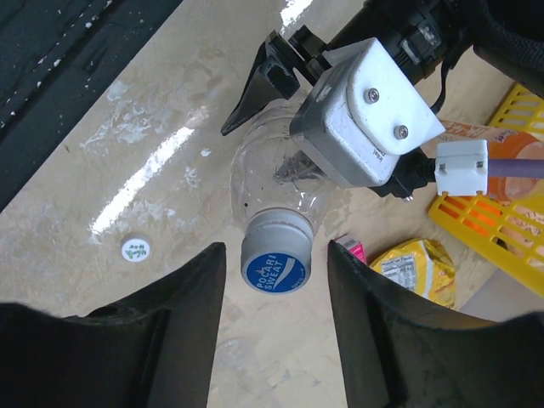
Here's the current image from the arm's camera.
Q1. Going by the image alone, is the yellow snack packet on the right or the left of the bottle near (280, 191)?
1. left 2. right
A1. 2. right

Q2. Suppose the bottle doesn't move. Would the yellow snack packet have to travel farther from the camera or closer to the camera to reach it?
1. closer 2. farther
A2. 1. closer

Q3. The direction from the yellow snack packet to the bottle in the image: down or up?
1. down 2. up
A3. 2. up

